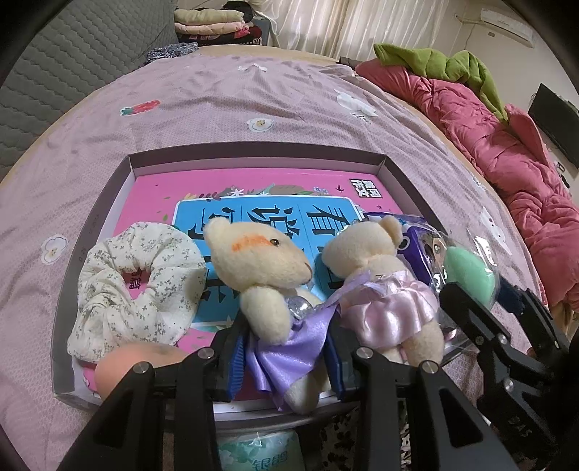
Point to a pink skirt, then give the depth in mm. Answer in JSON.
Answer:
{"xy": [376, 286], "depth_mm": 110}

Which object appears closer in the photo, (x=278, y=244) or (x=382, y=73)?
(x=278, y=244)

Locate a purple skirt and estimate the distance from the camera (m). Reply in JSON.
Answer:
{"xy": [288, 357], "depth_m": 0.087}

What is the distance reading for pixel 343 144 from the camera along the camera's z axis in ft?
0.911

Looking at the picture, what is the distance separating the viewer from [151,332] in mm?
97

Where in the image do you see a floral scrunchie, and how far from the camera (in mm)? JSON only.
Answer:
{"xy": [138, 286], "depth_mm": 127}

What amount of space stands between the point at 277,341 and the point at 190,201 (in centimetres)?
15.2

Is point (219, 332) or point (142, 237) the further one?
point (142, 237)

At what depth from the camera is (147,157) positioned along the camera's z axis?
18.3 cm

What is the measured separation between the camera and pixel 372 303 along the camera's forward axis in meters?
0.105

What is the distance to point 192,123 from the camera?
0.255 metres

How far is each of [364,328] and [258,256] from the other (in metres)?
0.061

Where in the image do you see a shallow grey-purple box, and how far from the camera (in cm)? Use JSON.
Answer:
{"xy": [253, 150], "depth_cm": 21.1}

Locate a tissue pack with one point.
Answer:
[260,453]

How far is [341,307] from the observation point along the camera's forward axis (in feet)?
0.376

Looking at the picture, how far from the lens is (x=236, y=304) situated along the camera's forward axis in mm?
136

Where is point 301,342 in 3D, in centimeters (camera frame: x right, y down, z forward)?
(0.6, 3.7, 8.8)

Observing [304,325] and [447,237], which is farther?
[447,237]

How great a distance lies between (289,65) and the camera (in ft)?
1.788

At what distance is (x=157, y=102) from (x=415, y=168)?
0.456 metres

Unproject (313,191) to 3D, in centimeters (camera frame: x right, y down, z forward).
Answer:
(2.6, -6.2, 21.4)

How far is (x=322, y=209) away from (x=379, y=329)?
12.8 centimetres
